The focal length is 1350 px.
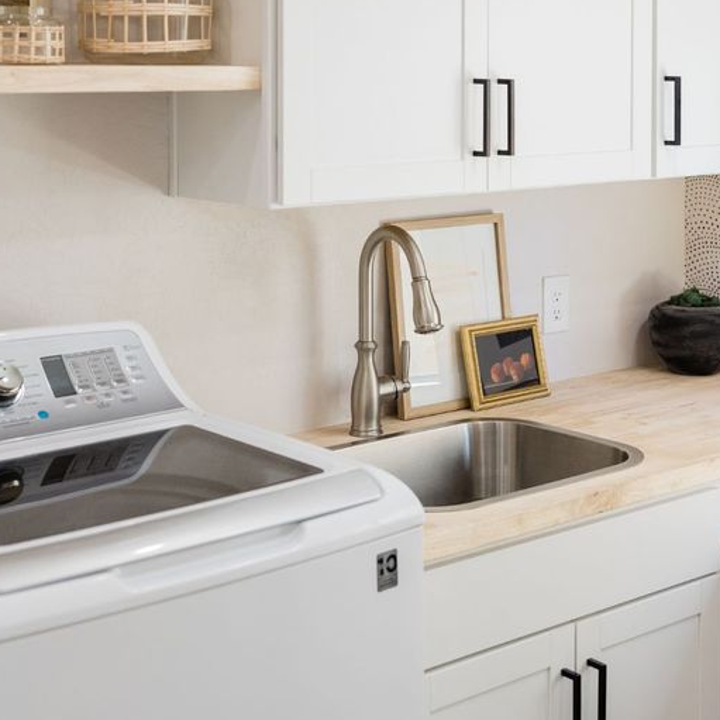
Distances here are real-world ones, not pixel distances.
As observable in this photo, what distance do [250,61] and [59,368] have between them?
0.53m

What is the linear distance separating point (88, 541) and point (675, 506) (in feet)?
3.75

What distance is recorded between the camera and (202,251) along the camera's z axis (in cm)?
228

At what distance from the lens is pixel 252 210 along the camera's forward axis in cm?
234

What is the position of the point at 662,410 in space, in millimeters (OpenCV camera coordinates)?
(589, 99, 2612)

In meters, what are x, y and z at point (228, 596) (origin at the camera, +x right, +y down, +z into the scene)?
(-0.14, 0.26, 1.49)

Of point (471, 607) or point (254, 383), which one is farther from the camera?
point (254, 383)

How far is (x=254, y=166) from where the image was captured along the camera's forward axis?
2016 millimetres

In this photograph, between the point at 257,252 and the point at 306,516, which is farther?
the point at 257,252

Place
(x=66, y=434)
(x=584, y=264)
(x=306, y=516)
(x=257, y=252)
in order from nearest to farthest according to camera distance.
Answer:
(x=306, y=516) < (x=66, y=434) < (x=257, y=252) < (x=584, y=264)

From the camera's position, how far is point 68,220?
2116 mm

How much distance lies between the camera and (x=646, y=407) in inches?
104

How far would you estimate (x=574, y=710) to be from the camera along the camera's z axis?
2.11 metres

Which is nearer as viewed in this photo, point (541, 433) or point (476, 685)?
point (476, 685)

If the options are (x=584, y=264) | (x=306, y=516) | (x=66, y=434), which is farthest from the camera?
(x=584, y=264)

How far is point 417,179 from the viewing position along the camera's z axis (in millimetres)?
2154

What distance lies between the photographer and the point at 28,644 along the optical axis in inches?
52.9

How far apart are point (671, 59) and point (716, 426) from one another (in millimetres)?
687

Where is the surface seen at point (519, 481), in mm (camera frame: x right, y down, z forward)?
(300, 228, 2531)

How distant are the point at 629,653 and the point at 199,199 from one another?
40.2 inches

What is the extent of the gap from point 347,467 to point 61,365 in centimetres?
47

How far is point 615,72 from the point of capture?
2422mm

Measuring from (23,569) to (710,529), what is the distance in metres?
1.33
